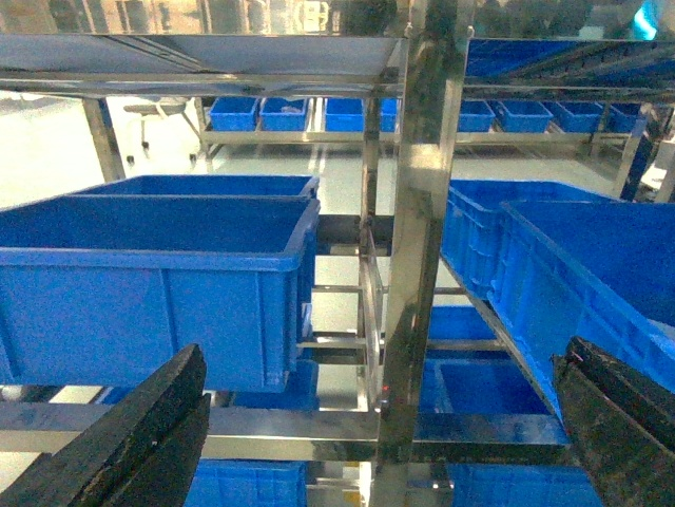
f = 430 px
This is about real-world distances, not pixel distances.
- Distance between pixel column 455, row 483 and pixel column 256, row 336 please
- 0.531 meters
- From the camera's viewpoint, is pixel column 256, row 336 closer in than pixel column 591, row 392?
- no
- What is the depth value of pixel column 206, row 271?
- 0.437 meters
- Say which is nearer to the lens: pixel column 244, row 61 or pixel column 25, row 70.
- pixel column 244, row 61
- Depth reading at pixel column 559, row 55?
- 0.450 meters
